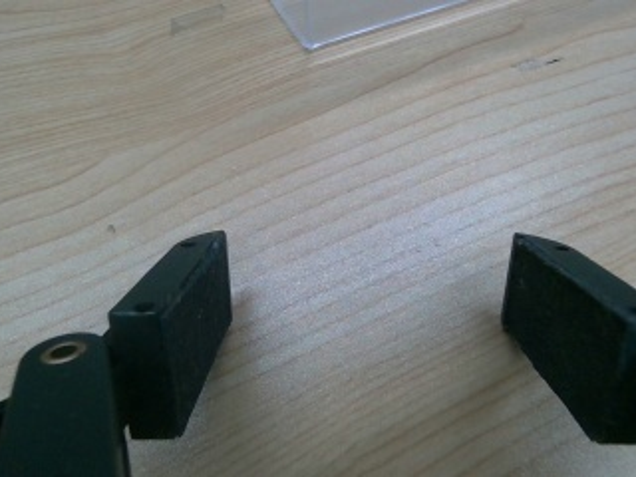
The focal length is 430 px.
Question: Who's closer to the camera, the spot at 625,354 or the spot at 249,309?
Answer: the spot at 625,354

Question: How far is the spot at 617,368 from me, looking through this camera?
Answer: 7.3 cm

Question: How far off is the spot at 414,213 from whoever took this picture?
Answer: 16.6 cm

